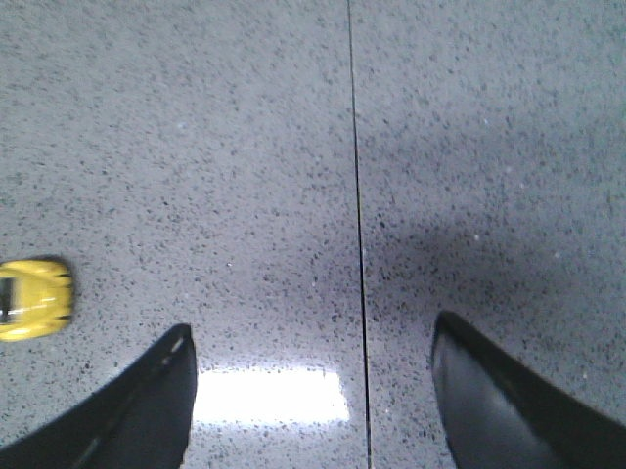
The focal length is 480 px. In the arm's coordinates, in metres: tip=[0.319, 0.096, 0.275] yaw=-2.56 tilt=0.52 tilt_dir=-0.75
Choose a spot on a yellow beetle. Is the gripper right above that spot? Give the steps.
Yellow beetle: pixel (35, 285)
Spot straight below the gripper: (360, 318)
Offset right in the picture ~ -0.185 m
Offset up in the picture ~ 0.025 m
Picture right, in the arm's axes = (cos(yaw), sin(yaw)) = (cos(-2.56), sin(-2.56)) = (-0.836, -0.549)
Picture up, in the arm's axes = (-sin(yaw), cos(yaw)) = (0.549, -0.836)
Move = offset right * picture right + offset up * picture up = -0.185 * (-0.836, -0.549) + 0.025 * (0.549, -0.836) = (0.168, 0.081) m
Target = tip + move = (0.319, 0.096) + (0.168, 0.081) = (0.487, 0.177) m
Distance to move = sqrt(0.168**2 + 0.081**2) = 0.187 m
Lined up (within 0.02 m)? 0.187 >= 0.02, so no
